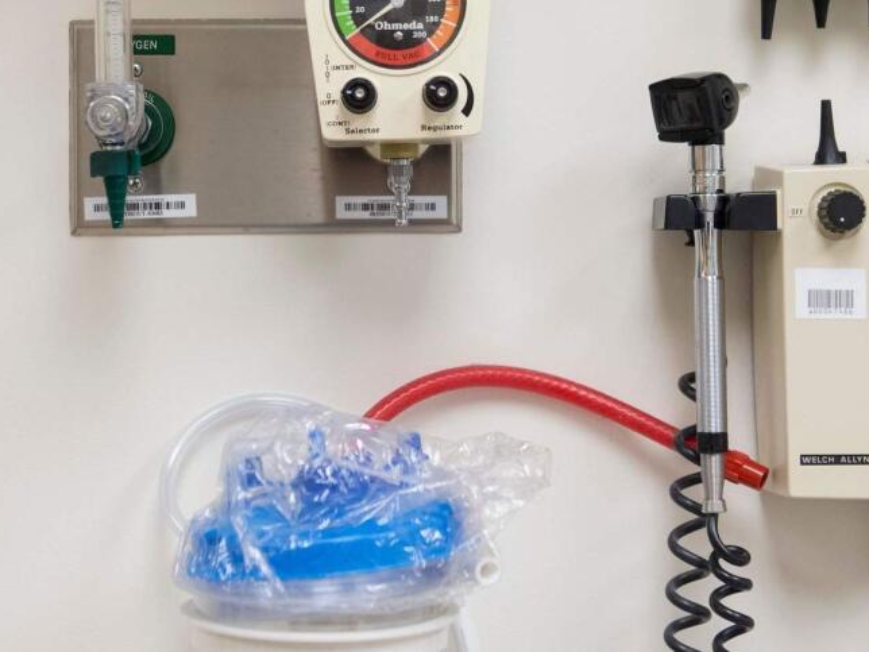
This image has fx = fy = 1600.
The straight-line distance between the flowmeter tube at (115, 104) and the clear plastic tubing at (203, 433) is 8 inches.
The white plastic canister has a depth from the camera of 29 inches.
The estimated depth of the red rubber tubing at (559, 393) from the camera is 35 inches.
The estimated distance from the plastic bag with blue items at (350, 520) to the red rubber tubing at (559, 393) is 7 inches.
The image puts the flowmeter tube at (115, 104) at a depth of 33 inches.
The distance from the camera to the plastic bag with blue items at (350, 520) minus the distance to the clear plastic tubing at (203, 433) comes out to -6 inches.
